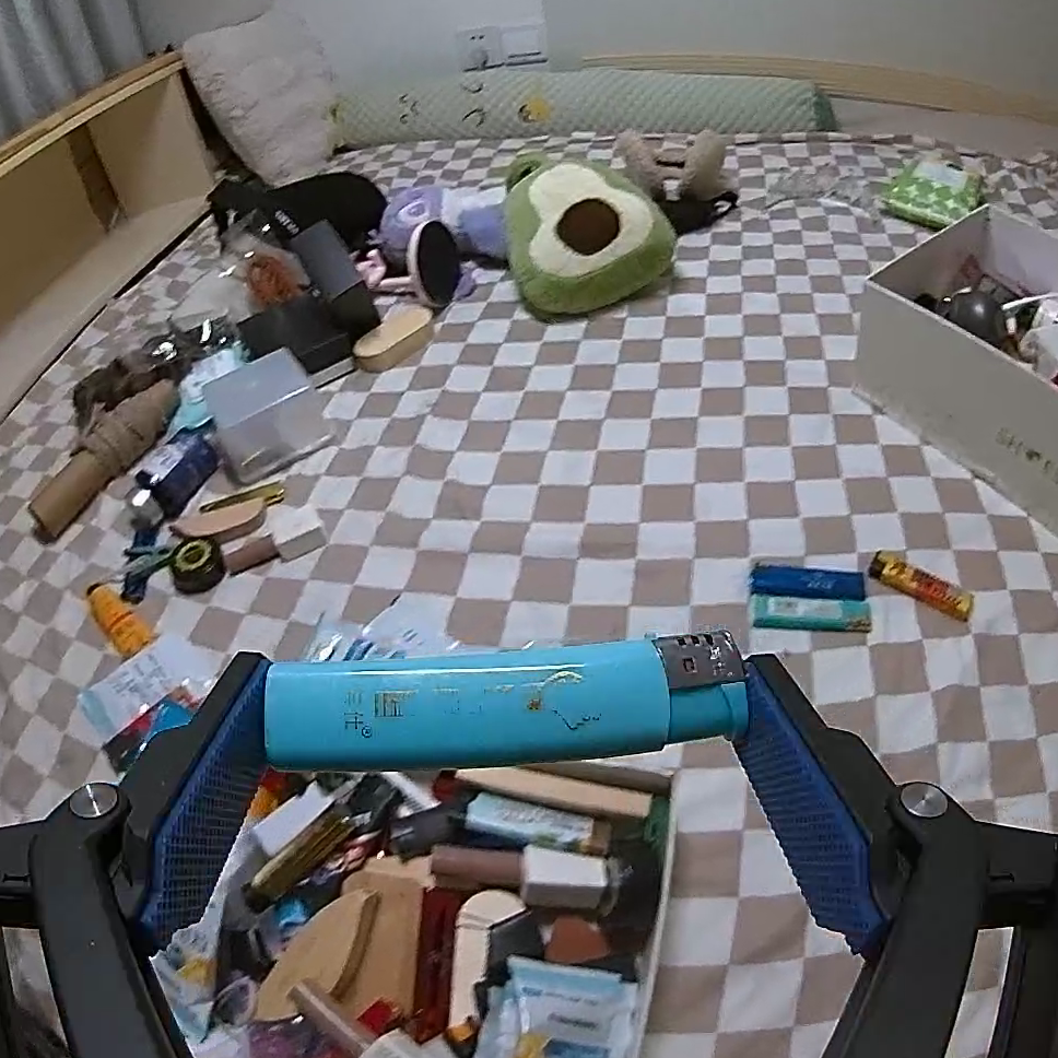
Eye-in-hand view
How much is the width of the light blue lighter? I need it in centimeters.
1.8
Please report the distance between the lens and the light blue lighter. I need it in centimeters.
10.3
Depth of the avocado plush toy from the viewer? I need it in centimeters.
63.2
